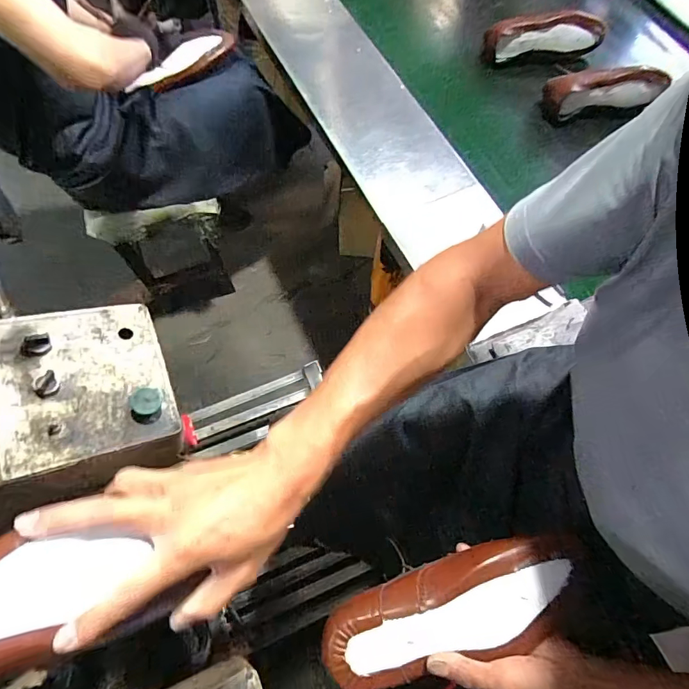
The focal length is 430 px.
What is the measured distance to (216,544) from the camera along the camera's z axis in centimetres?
30.3

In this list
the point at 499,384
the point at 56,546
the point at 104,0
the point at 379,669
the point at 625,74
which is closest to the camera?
the point at 56,546

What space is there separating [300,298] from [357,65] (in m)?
0.787

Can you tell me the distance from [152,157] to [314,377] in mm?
681

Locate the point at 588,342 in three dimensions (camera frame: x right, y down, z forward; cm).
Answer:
(22.9, -0.2, 40.2)

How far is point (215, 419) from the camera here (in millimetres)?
1151

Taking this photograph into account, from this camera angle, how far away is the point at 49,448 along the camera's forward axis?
0.557 m

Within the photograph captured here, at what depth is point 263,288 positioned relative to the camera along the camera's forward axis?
62.47 inches

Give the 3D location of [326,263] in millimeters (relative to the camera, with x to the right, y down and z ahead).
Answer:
(-68, -306, 1635)

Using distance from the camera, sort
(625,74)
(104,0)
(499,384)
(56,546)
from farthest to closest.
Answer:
1. (104,0)
2. (625,74)
3. (499,384)
4. (56,546)

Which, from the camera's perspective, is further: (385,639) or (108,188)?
(108,188)

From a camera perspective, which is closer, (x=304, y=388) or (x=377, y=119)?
(x=377, y=119)

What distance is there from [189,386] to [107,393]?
2.580ft

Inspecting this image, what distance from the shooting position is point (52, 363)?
23.97 inches

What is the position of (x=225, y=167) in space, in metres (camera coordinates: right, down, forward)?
(-0.317, -0.471, 1.150)

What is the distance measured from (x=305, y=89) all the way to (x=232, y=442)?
0.864 metres

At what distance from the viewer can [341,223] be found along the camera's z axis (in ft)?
5.300

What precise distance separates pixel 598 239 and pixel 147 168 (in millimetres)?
1060

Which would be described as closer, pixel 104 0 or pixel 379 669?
pixel 379 669

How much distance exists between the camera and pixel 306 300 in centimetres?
159.9

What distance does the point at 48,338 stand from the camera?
2.017 feet

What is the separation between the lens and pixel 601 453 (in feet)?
1.341

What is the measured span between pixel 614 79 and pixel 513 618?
108.0 cm
